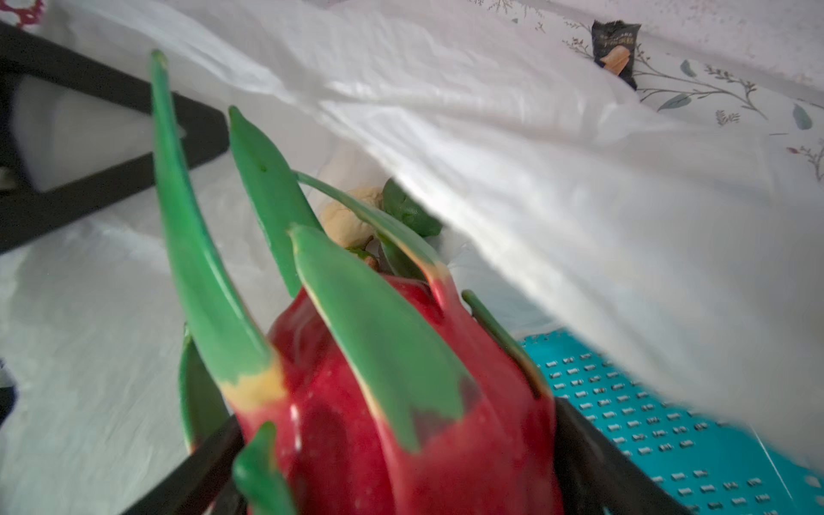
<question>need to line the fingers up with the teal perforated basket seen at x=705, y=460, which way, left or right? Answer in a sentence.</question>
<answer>The side of the gripper that the teal perforated basket seen at x=705, y=460 is on is the right.</answer>
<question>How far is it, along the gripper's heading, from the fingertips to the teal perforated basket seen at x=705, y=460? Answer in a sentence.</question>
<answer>Projected onto the approach axis, the distance from the fingertips to the teal perforated basket seen at x=705, y=460 comes to 0.071 m.</answer>
